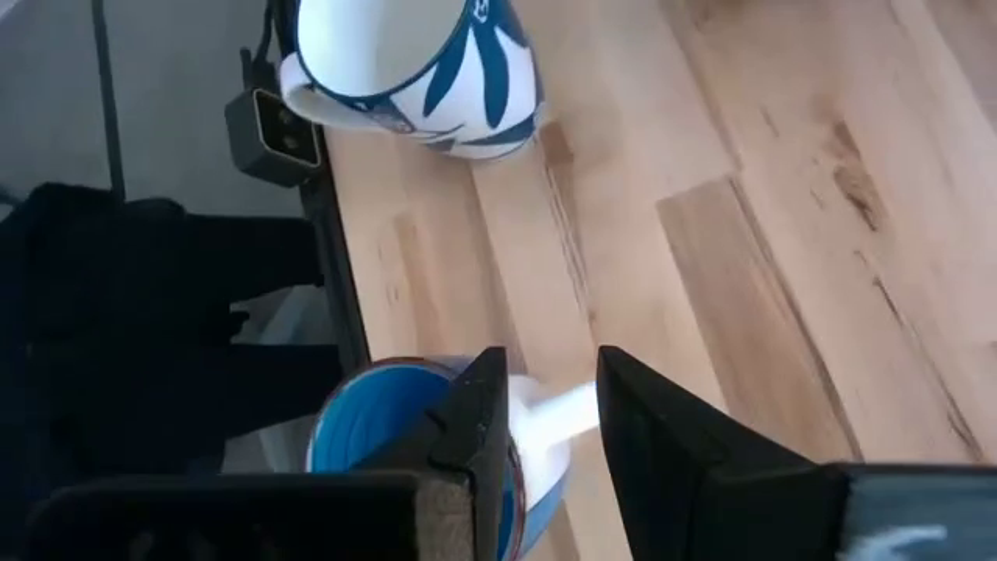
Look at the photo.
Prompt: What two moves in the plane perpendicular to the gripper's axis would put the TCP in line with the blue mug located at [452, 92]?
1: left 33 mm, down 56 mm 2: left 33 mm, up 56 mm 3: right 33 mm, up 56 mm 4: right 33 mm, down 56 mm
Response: 2

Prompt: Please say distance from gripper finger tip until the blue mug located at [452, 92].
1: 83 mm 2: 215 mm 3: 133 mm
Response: 3

